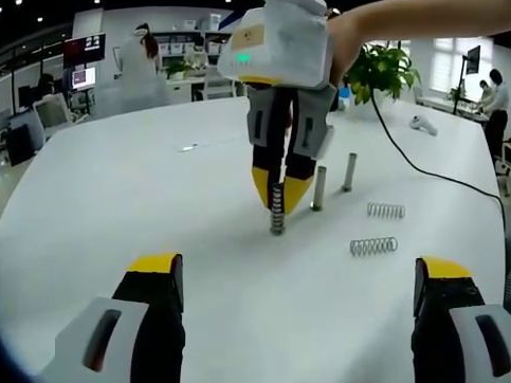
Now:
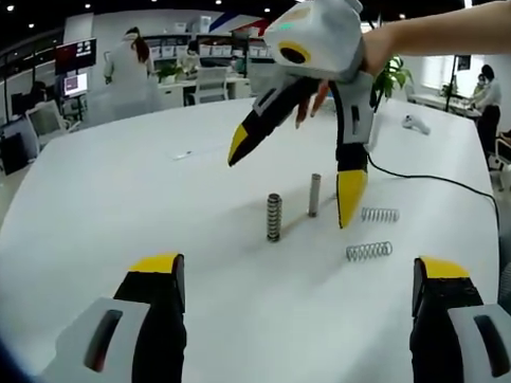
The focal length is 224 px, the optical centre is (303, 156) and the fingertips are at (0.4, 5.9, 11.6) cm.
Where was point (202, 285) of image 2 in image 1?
[203, 279]
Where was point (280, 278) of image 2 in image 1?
[282, 272]
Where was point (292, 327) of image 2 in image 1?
[292, 323]
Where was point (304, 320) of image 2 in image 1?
[304, 315]
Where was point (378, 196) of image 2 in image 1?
[384, 192]
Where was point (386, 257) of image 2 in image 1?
[391, 253]
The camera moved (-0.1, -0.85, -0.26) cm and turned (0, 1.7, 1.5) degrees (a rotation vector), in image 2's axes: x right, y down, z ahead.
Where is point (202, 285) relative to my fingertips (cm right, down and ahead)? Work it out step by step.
In image 1: (203, 279)
Lens distortion: too large to triangulate
Estimated depth ≈ 16.9 cm
Right of the camera ≈ -9.4 cm
Down from the camera ≈ 12.1 cm
From the fingertips = (right, down, depth) − fingertips = (-9.4, 12.1, 16.9) − (0.4, 5.9, 11.6) = (-9.8, 6.2, 5.3) cm
Between the fingers? no
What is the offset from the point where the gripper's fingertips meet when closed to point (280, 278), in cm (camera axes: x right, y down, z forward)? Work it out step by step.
In image 1: (282, 272)
Lens distortion: too large to triangulate
Estimated depth ≈ 19.0 cm
Right of the camera ≈ -2.1 cm
Down from the camera ≈ 11.7 cm
From the fingertips = (right, down, depth) − fingertips = (-2.1, 11.7, 19.0) − (0.4, 5.9, 11.6) = (-2.5, 5.8, 7.4) cm
Between the fingers? no
